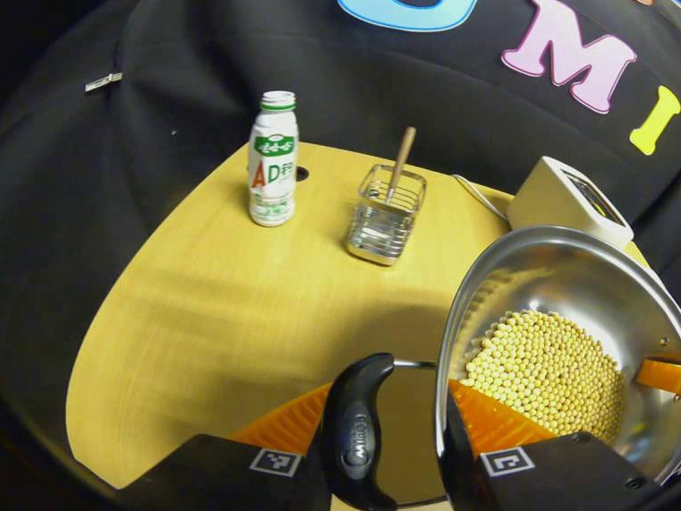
> Am I right that point (372, 164) is closer to the camera than point (532, 374), or not?
No
> Say the depth of point (546, 234).
17.0 centimeters
> Depth of point (233, 59) from the viewer?
44.5 centimeters
> Depth of point (353, 127) from the viewer?
58.8 centimeters
